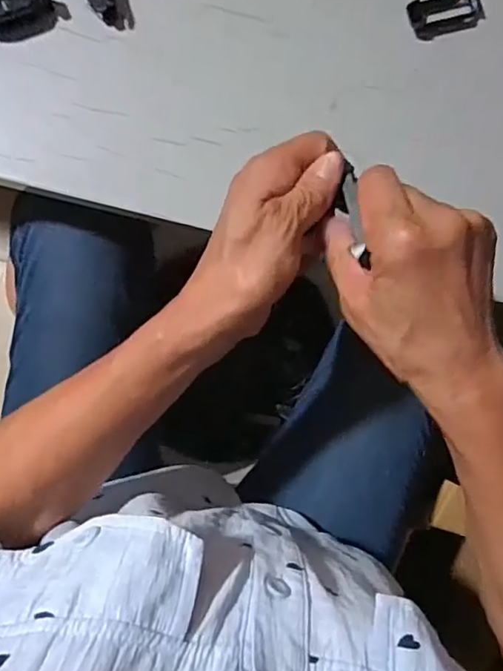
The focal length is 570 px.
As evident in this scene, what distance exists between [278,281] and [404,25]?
0.238 metres

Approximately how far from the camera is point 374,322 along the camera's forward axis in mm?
283

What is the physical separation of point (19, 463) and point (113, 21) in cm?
28.8

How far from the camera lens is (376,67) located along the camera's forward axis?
15.73 inches

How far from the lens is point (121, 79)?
39.6cm

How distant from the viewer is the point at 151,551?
9.51 inches

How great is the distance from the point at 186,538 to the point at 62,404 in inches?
4.29

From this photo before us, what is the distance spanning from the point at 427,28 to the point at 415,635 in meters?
0.385

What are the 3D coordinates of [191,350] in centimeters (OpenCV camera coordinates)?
(-3.1, 0.8, 29.6)

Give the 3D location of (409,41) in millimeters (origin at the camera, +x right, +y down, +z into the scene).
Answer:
(109, -202, 404)

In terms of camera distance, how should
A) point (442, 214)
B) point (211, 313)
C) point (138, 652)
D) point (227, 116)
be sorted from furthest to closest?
point (227, 116), point (211, 313), point (442, 214), point (138, 652)

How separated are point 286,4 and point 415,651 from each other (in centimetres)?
39.7

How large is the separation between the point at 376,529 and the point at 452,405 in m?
0.220

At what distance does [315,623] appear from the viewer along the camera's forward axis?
24.9 cm

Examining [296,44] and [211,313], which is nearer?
[211,313]

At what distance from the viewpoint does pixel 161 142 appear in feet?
1.288

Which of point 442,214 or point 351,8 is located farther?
point 351,8

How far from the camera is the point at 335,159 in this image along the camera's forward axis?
0.302m

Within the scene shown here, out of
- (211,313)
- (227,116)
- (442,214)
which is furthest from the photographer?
(227,116)

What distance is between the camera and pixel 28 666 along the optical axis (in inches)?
7.76

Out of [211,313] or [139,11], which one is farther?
[139,11]

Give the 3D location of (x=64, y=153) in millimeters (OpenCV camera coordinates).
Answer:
(-123, -120, 391)

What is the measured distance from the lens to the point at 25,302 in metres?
0.456
